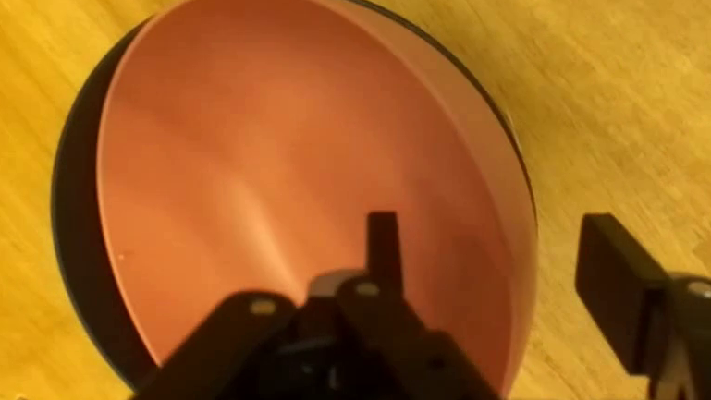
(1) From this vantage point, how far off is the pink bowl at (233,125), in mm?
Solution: 276
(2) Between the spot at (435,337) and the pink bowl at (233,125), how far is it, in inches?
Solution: 7.5
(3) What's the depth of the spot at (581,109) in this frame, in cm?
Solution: 27.0
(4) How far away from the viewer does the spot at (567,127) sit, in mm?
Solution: 273
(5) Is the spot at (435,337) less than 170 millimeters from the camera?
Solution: yes
